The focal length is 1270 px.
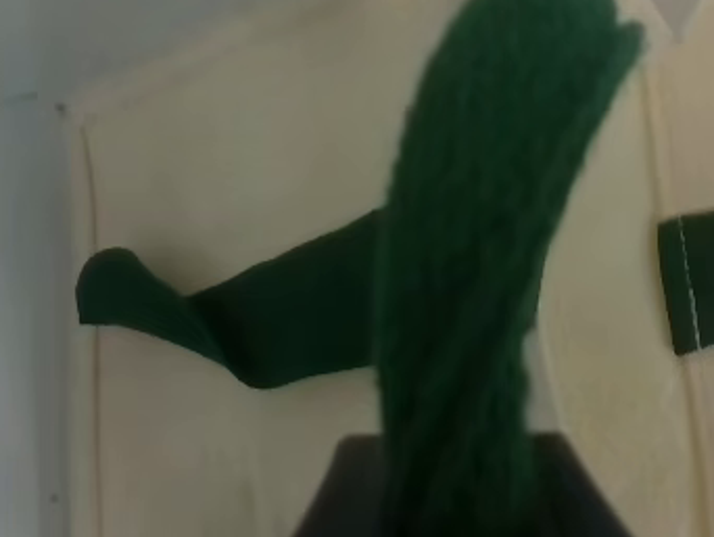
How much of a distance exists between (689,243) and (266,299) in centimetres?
17.4

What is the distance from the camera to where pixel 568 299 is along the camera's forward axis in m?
0.486

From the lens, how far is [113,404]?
0.477 m

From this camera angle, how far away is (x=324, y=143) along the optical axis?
0.487 meters

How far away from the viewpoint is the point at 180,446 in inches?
18.60

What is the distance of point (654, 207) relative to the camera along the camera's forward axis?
1.674ft

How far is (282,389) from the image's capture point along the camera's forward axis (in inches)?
18.75

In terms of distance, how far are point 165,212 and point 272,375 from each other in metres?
0.077

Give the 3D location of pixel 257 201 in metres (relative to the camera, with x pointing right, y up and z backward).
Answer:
(-0.038, 0.026, -0.487)

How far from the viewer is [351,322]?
1.491 ft

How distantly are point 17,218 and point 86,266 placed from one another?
1.42 inches

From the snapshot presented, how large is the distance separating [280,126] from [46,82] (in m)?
0.095

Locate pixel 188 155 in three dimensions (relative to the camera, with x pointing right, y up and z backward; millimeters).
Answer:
(-65, 44, -494)

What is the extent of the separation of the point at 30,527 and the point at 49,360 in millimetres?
60

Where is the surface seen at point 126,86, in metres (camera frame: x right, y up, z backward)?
(-0.091, 0.072, -0.502)

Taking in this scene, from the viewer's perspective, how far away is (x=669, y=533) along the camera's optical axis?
1.568 ft

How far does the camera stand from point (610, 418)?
481 millimetres

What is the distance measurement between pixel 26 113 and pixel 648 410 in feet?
0.877
